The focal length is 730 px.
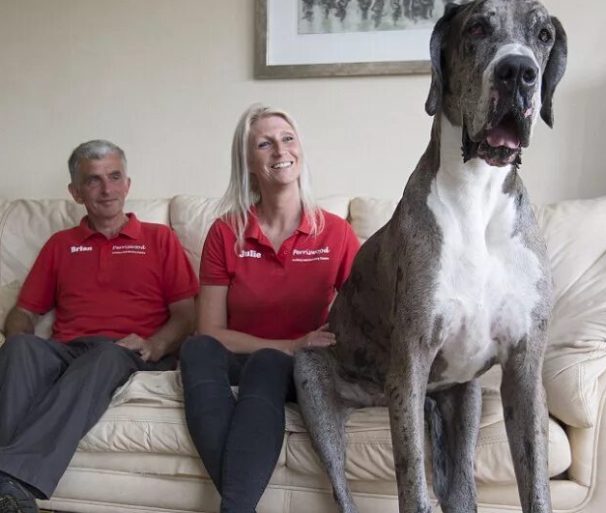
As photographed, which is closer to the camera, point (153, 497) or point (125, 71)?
point (153, 497)

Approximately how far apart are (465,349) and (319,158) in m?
1.56

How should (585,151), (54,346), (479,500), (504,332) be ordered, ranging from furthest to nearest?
(585,151), (54,346), (479,500), (504,332)

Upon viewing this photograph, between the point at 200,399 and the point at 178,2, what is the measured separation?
1834 millimetres

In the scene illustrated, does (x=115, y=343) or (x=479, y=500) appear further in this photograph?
(x=115, y=343)

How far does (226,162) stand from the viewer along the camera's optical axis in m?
2.93

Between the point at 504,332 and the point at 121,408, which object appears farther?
the point at 121,408

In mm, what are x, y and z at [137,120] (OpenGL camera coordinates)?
(-675, 554, -2993)

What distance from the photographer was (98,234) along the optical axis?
240 cm

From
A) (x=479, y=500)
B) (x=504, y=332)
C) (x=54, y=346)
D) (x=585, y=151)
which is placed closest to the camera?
(x=504, y=332)

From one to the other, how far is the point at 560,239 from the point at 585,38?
2.62ft

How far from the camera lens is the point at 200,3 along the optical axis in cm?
294

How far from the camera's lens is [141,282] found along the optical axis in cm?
232

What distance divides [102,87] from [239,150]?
1.16 meters

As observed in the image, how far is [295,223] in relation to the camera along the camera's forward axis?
6.97 feet

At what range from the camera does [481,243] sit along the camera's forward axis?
1394mm

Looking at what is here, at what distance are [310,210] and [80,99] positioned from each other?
4.68 ft

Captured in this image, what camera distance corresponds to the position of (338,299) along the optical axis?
1.81m

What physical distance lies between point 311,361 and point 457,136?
2.13ft

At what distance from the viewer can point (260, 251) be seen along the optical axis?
2.08 metres

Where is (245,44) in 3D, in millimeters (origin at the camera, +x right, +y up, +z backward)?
(-225, 823, -2905)

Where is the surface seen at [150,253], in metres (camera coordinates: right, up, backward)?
(-0.50, 0.01, -2.36)

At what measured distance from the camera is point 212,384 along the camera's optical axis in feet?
5.79
